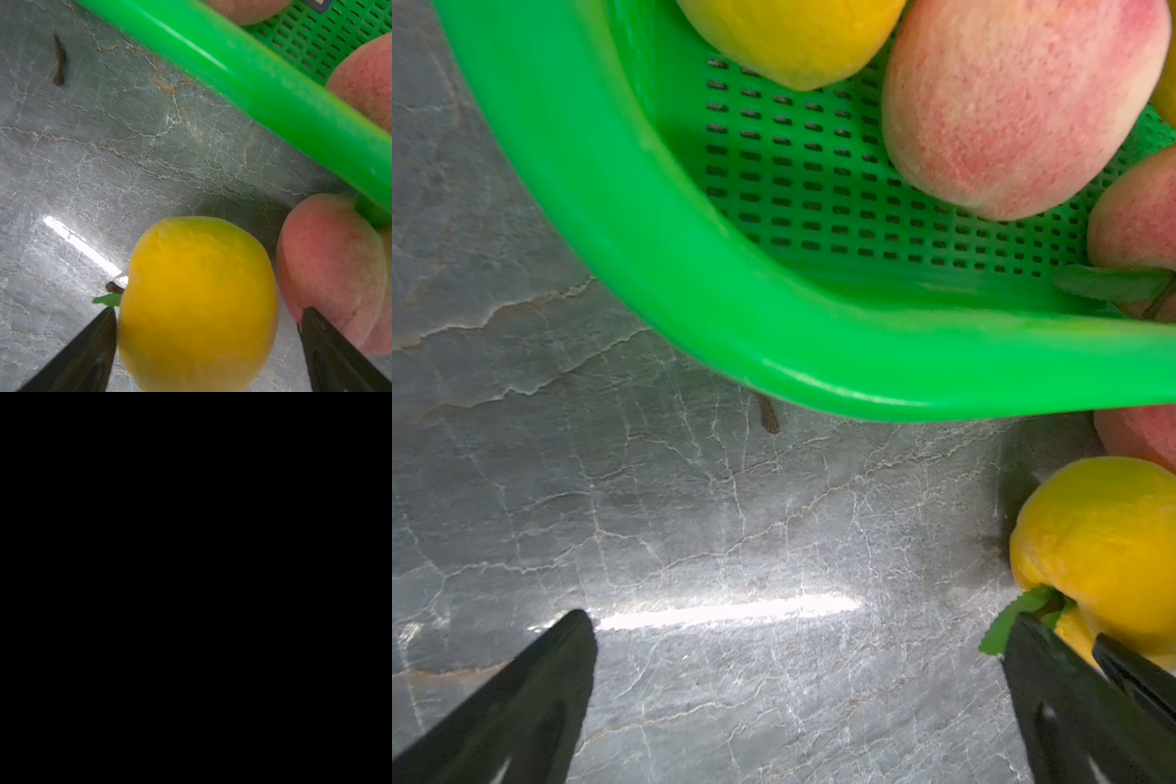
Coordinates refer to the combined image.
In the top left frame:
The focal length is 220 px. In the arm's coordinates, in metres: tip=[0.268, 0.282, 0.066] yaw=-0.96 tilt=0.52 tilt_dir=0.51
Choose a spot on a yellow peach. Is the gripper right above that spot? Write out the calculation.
Yellow peach: pixel (198, 302)
Where the gripper would land: (206, 322)
Error right in the image ~ -0.004 m
Error up in the image ~ 0.010 m
Image right, in the arm's axes = (cos(yaw), sin(yaw)) = (cos(-0.96), sin(-0.96)) = (0.574, -0.819)
Image up, in the arm's axes = (-sin(yaw), cos(yaw)) = (0.819, 0.574)
Move = error right * image right + error up * image up = -0.004 * (0.574, -0.819) + 0.010 * (0.819, 0.574) = (0.006, 0.009) m
Target = tip + move = (0.268, 0.282) + (0.006, 0.009) = (0.274, 0.291) m
Length of the move = sqrt(0.006**2 + 0.009**2) = 0.011 m
Lined up (within 0.02 m)? 0.011 < 0.02, so yes
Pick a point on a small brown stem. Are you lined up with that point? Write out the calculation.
Small brown stem: pixel (61, 62)
Where the gripper would land: (206, 322)
Error right in the image ~ -0.093 m
Error up in the image ~ 0.132 m
Image right, in the arm's axes = (cos(yaw), sin(yaw)) = (cos(-0.96), sin(-0.96)) = (0.574, -0.819)
Image up, in the arm's axes = (-sin(yaw), cos(yaw)) = (0.819, 0.574)
Move = error right * image right + error up * image up = -0.093 * (0.574, -0.819) + 0.132 * (0.819, 0.574) = (0.055, 0.152) m
Target = tip + move = (0.268, 0.282) + (0.055, 0.152) = (0.323, 0.434) m
Length of the move = sqrt(0.055**2 + 0.152**2) = 0.162 m
Lined up (within 0.02 m)? 0.162 >= 0.02, so no
